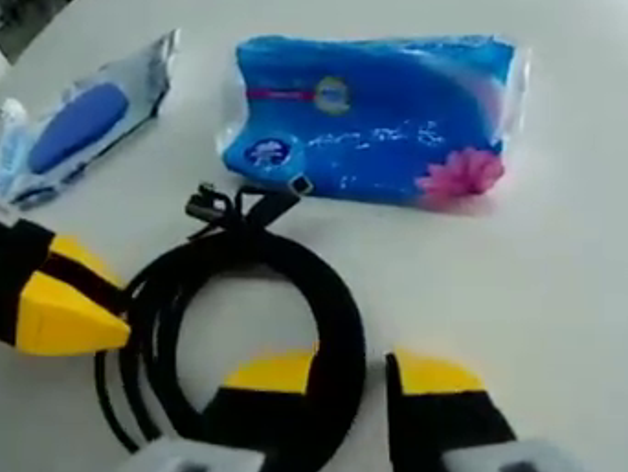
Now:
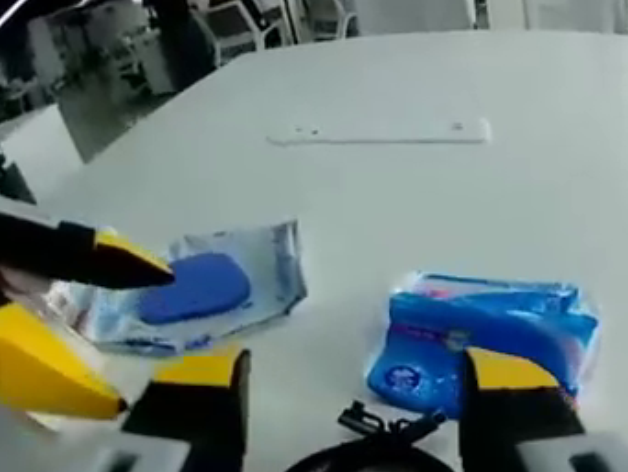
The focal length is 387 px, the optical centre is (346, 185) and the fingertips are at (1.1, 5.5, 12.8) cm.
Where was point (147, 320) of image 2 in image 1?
[37, 170]
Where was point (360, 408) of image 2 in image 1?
[209, 190]
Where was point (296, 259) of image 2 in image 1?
[165, 60]
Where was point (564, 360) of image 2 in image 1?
[479, 110]
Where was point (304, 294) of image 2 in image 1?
[167, 87]
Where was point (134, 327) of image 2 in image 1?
[25, 181]
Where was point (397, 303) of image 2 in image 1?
[249, 55]
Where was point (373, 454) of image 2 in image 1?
[225, 256]
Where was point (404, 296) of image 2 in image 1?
[257, 44]
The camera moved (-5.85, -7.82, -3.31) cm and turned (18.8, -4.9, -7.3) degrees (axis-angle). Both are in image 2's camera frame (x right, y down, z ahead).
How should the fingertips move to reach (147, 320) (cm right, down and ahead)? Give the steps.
In image 1: (37, 170)
Lens distortion: too large to triangulate
Estimated depth ≈ 28.6 cm
Right of the camera ≈ -17.1 cm
Down from the camera ≈ 11.6 cm
From the fingertips = (right, down, depth) - fingertips = (-17.1, 11.6, 28.6) - (1.1, 5.5, 12.8) = (-18.2, 6.1, 15.8) cm
Is that point where the fingertips would close? no
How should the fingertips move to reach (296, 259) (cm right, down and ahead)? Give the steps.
In image 1: (165, 60)
Lens distortion: too large to triangulate
Estimated depth ≈ 30.1 cm
Right of the camera ≈ -4.0 cm
Down from the camera ≈ 5.9 cm
From the fingertips = (right, down, depth) - fingertips = (-4.0, 5.9, 30.1) - (1.1, 5.5, 12.8) = (-5.1, 0.4, 17.3) cm
Is that point where the fingertips would close? no
